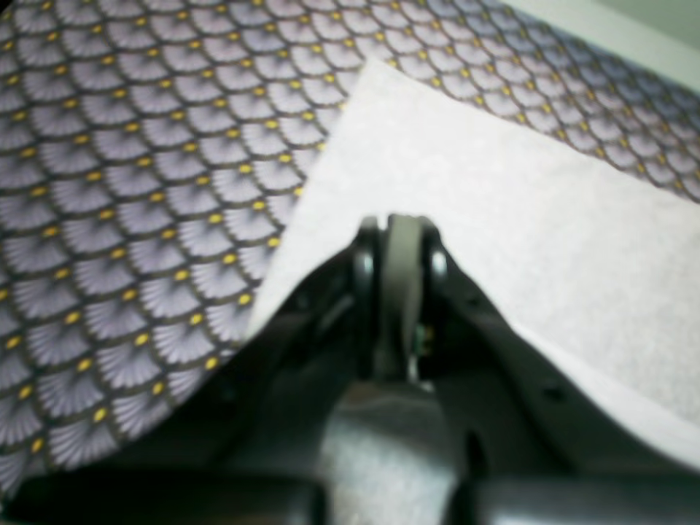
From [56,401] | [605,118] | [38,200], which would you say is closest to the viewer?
[56,401]

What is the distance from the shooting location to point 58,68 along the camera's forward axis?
0.276 m

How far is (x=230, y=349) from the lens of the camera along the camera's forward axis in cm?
22.9

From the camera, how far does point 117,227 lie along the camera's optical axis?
243mm

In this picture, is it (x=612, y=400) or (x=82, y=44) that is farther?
(x=82, y=44)

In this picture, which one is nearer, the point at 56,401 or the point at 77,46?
the point at 56,401

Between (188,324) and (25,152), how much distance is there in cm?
14.5

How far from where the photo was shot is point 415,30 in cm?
33.7

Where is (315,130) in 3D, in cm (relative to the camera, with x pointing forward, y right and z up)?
(28.4, -2.3, 9.3)

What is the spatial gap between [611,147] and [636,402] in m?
0.214

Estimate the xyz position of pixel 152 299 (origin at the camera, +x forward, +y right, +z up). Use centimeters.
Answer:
(23.3, -10.9, -2.1)

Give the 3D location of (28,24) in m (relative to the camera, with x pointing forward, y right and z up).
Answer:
(0.287, -0.215, 0.161)

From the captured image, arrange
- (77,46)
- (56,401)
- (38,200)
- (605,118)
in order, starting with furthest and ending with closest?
(605,118) > (77,46) > (38,200) > (56,401)

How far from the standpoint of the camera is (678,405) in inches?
9.82

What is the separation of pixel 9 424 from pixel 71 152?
0.508 ft

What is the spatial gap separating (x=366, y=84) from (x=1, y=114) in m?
0.234

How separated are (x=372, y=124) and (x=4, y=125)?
0.229 metres

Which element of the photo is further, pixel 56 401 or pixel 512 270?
pixel 512 270

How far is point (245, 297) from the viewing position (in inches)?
9.47

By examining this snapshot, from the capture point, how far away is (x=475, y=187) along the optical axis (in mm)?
292

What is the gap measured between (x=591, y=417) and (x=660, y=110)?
43.3 cm

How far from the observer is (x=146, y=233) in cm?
24.4

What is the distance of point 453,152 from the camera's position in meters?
0.299
